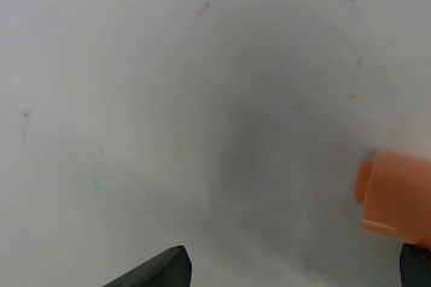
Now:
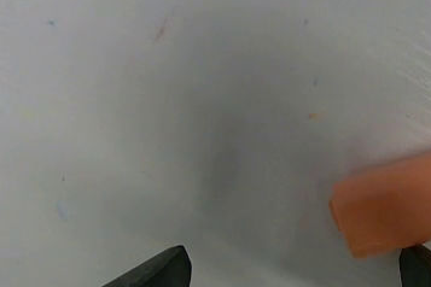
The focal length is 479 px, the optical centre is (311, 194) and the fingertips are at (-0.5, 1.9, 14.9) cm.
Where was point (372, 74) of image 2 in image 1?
[417, 57]
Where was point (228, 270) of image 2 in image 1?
[245, 260]
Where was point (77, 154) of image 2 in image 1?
[111, 134]
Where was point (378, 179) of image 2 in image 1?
[416, 165]
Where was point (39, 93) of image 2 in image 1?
[80, 67]
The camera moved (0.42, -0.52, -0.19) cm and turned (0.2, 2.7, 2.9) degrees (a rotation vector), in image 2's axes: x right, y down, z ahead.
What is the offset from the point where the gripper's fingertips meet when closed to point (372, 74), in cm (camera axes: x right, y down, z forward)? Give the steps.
Match in image 1: (417, 57)
Lens distortion: small
Corrected for the turn = (417, 57) rotated by (-0.2, -2.7, -2.9) degrees = (387, 55)
Shift in y = 55 - 74 = -19 px
Pixels from centre = 55 - 194 = -139 px
Depth = (focal length * move down - pixels from centre * move ahead) / shift = (479 * (-0.52) - (-139) * (-0.19)) / (-19) = (-249.08 - 26.41) / (-19) = -275.49 / (-19) = 14.5 cm
Right of the camera = (x - centre x) * depth / focal length = (372 - 311) * 14.5 / 479 = 1.8 cm
Down from the camera = (y - centre y) * depth / focal length = (74 - 194) * 14.5 / 479 = -3.6 cm
Offset = (right, down, depth) - fingertips = (1.8, -3.6, 14.5) - (-0.5, 1.9, 14.9) = (2.3, -5.5, -0.4) cm
If I closed now, would that point be between the fingertips? no
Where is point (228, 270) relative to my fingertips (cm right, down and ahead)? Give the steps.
Match in image 1: (245, 260)
Lens distortion: small
Corrected for the turn = (245, 260) rotated by (-0.2, -2.7, -2.9) degrees = (225, 266)
Shift in y = 266 - 270 = -4 px, too small to triangulate
Depth by eye ~ 16.4 cm
Right of the camera = (x - centre x) * depth / focal length = (228 - 311) * 16.4 / 479 = -2.8 cm
Down from the camera = (y - centre y) * depth / focal length = (270 - 194) * 16.4 / 479 = 2.6 cm
Offset = (right, down, depth) - fingertips = (-2.8, 2.6, 16.4) - (-0.5, 1.9, 14.9) = (-2.3, 0.7, 1.5) cm
If I closed now, would that point be between the fingertips? maybe
